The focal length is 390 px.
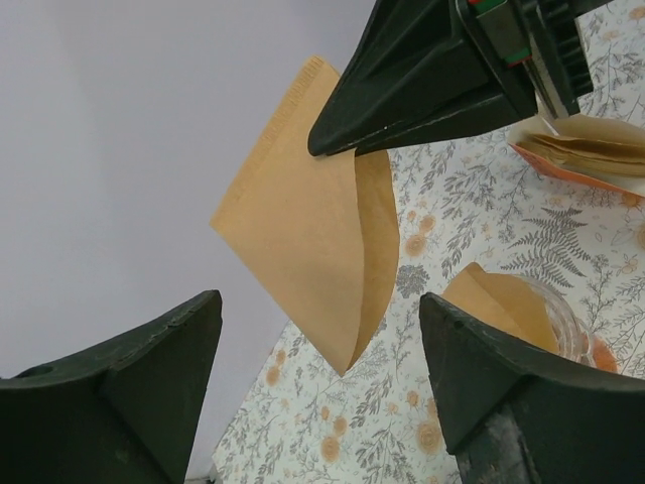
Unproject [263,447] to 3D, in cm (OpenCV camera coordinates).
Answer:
(-11.4, 37.9, 73.5)

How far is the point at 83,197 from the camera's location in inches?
20.52

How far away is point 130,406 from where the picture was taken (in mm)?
77

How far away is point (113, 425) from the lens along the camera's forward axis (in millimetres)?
71

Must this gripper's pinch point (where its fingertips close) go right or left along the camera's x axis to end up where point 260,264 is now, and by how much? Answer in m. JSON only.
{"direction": "left", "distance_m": 0.032}

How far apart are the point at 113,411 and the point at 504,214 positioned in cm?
57.8

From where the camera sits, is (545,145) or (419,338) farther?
(419,338)

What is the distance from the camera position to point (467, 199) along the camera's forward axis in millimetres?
613

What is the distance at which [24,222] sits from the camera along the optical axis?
1.622 feet

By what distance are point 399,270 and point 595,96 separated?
0.368 m

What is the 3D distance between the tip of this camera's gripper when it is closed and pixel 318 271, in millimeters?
38

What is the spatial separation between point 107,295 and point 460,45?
61.4 cm

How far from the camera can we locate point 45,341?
56.1cm

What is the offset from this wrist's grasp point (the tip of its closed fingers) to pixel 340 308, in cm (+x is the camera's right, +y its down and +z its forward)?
(1.0, 1.0, 3.6)

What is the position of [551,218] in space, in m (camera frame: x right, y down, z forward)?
(0.300, -0.036, 0.513)

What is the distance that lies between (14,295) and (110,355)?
1.883ft

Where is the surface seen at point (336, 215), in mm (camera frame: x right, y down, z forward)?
(5, -13, 173)

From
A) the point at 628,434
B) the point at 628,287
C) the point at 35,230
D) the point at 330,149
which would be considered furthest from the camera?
the point at 35,230

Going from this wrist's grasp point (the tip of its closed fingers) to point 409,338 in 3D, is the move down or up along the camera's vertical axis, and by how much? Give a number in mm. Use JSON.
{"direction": "down", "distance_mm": 122}

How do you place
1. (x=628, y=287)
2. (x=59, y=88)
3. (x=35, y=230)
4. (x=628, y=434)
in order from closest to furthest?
(x=628, y=434), (x=628, y=287), (x=59, y=88), (x=35, y=230)

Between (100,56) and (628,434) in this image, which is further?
(100,56)

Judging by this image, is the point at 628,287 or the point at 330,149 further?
the point at 628,287

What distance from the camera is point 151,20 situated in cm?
49.1

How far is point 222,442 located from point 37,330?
17.55 inches

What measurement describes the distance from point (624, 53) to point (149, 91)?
635mm

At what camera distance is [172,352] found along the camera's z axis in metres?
0.099

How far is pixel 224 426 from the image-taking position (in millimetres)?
823
